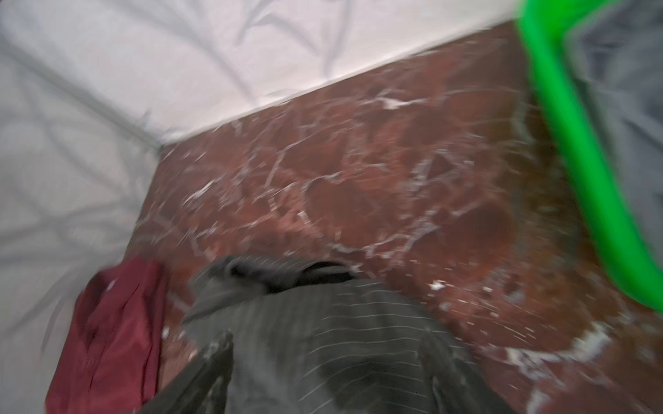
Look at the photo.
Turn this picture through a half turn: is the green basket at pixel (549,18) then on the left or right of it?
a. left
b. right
a.

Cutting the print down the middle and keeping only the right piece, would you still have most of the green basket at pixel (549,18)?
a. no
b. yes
b.

